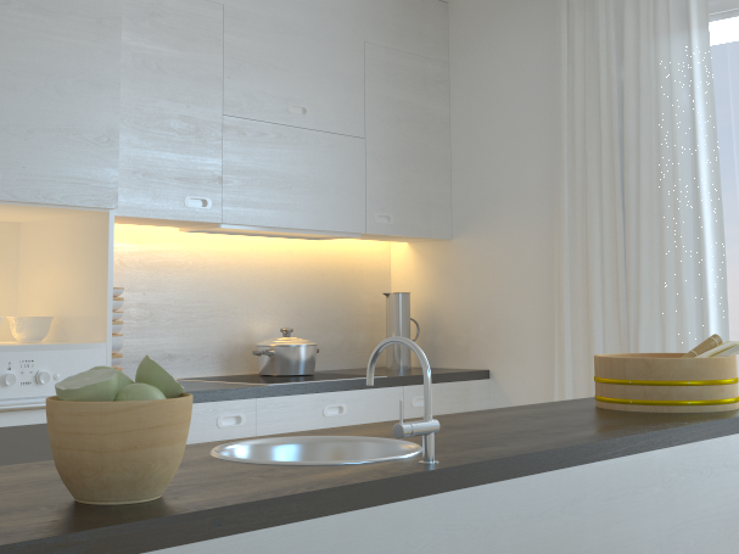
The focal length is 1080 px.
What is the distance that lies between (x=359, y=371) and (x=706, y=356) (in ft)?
6.97

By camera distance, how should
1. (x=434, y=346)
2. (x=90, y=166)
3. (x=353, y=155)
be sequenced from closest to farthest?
(x=90, y=166) → (x=353, y=155) → (x=434, y=346)

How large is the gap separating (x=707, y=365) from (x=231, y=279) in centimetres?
233

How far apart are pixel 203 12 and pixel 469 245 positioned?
1.72m

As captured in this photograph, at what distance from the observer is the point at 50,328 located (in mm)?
3706

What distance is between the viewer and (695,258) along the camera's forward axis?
423 centimetres

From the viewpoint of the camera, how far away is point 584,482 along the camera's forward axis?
215 centimetres

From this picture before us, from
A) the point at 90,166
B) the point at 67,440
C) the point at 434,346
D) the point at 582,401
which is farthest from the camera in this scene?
the point at 434,346

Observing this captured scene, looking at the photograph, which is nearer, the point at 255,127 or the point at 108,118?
the point at 108,118

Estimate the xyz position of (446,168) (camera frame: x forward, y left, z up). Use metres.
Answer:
(5.08, -0.36, 0.51)

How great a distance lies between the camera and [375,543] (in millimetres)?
1703

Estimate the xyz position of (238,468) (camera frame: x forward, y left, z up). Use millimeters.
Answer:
(1847, 221, -319)

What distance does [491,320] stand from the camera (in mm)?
4938

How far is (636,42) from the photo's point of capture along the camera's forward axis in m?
4.39

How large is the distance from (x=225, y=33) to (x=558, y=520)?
2.62m

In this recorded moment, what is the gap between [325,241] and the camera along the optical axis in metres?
5.02

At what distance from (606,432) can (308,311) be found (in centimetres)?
272

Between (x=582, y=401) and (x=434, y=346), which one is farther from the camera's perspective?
(x=434, y=346)

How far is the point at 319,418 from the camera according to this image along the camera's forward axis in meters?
4.14

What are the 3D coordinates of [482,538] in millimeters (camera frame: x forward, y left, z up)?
(1903, -194, -447)

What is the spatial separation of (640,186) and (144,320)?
2048 millimetres

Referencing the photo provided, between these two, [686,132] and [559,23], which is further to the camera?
[559,23]

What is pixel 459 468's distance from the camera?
6.11 feet
